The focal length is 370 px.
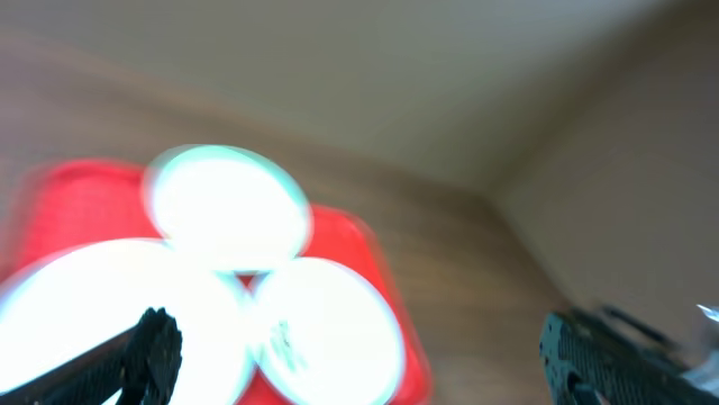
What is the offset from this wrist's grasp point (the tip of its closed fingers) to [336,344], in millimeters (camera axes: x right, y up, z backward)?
(-27, -128, -322)

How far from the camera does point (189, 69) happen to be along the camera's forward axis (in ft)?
1.912

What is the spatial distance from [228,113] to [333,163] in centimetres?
21.3

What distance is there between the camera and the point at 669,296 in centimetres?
75.3

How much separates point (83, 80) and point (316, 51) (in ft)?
1.126

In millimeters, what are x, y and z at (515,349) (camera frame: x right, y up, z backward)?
(267, -251, -626)

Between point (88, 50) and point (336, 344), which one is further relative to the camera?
point (88, 50)

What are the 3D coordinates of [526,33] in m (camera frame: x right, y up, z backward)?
(0.334, 0.343, -0.728)

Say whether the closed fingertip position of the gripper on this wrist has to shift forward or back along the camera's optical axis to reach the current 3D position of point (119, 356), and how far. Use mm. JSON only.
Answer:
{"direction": "back", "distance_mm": 23}

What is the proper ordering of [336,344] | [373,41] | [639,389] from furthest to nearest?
[373,41] → [336,344] → [639,389]

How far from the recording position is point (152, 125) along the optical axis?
1.672 feet

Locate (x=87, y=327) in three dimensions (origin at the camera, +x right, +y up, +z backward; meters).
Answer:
(-0.220, -0.100, -0.291)

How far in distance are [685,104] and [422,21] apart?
2.048 ft

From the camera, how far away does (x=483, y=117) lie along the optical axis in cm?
86.1

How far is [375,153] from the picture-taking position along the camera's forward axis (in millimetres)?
840

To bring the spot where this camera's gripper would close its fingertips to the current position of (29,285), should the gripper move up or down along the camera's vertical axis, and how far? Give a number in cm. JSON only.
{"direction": "down", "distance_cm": 3.0}

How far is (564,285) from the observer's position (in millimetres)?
911

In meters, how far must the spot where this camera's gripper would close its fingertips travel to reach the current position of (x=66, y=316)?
0.309

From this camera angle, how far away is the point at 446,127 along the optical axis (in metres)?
0.849

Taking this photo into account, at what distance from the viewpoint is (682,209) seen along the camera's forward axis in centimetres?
76.1

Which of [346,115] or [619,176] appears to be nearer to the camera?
[346,115]

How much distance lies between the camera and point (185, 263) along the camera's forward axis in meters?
0.366

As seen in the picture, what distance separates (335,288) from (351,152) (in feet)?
1.337

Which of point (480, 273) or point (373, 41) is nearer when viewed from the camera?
point (373, 41)

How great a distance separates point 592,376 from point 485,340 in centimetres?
57.7

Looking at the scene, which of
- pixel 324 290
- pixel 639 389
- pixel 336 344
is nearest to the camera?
pixel 639 389

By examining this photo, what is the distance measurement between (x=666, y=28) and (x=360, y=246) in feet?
2.929
